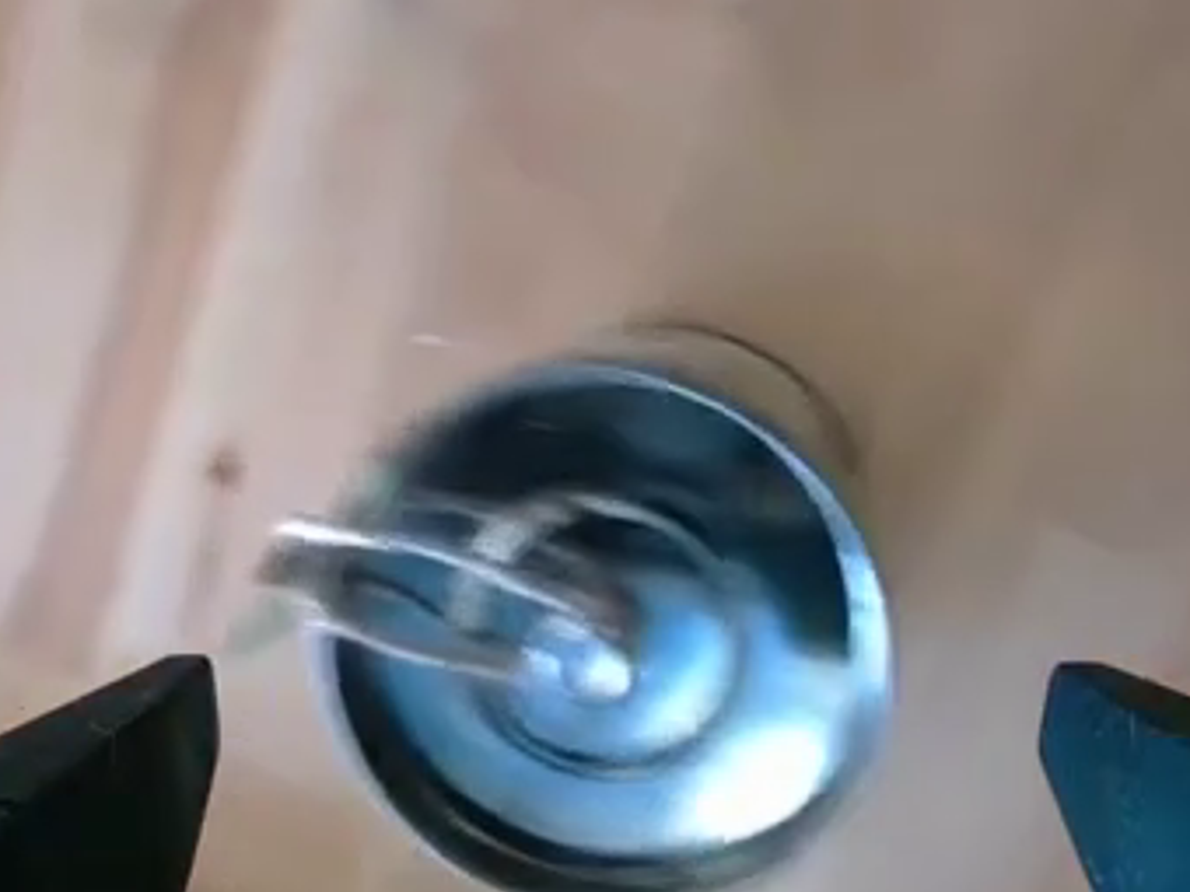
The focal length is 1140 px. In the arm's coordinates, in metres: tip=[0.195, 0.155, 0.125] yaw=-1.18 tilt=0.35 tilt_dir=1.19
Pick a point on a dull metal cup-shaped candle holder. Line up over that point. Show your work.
Dull metal cup-shaped candle holder: pixel (614, 627)
Where the gripper would land: (695, 648)
Offset right in the image: about -0.010 m
Offset up in the image: about 0.003 m
Image right, in the arm's axes = (cos(yaw), sin(yaw)) = (cos(-1.18), sin(-1.18)) = (0.381, -0.925)
Image up, in the arm's axes = (-sin(yaw), cos(yaw)) = (0.925, 0.381)
Move = offset right * image right + offset up * image up = -0.010 * (0.381, -0.925) + 0.003 * (0.925, 0.381) = (-0.001, 0.010) m
New position = tip + move = (0.195, 0.155) + (-0.001, 0.010) = (0.194, 0.165) m
Length of the move = sqrt((-0.001)^2 + 0.010^2) = 0.010 m
Already lined up (within 0.02 m)? 0.010 < 0.02, so yes
